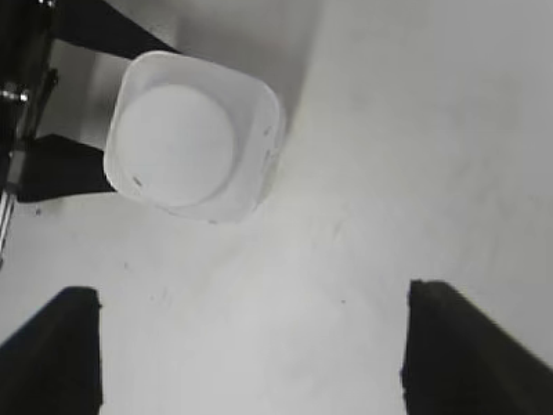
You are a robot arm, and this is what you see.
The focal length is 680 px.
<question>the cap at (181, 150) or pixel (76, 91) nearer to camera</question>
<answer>cap at (181, 150)</answer>
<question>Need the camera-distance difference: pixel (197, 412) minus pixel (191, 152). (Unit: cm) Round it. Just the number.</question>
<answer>14</answer>
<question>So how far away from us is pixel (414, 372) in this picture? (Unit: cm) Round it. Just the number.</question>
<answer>12</answer>
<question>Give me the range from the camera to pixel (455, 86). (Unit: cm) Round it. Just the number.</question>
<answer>32</answer>
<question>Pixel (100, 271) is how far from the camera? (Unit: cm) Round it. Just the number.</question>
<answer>35</answer>
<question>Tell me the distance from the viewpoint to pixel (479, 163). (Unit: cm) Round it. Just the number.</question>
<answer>33</answer>
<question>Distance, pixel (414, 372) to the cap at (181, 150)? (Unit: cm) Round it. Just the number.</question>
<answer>12</answer>
